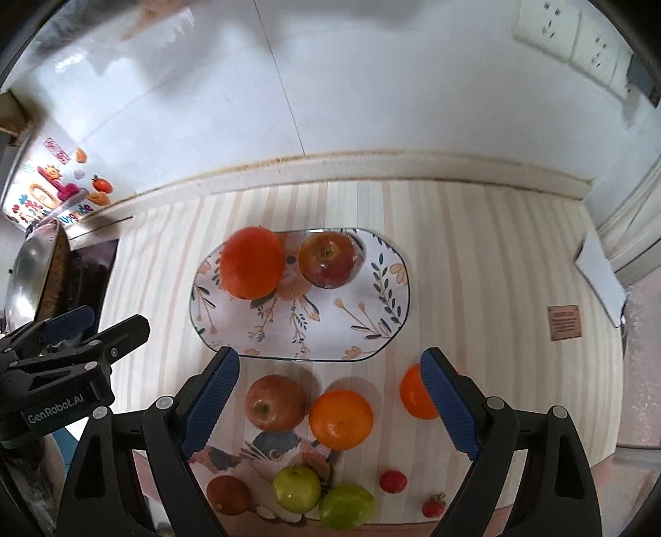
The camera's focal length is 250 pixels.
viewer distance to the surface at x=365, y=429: 21.4 centimeters
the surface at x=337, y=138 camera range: 31.3 centimeters
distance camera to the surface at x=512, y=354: 24.4 centimeters
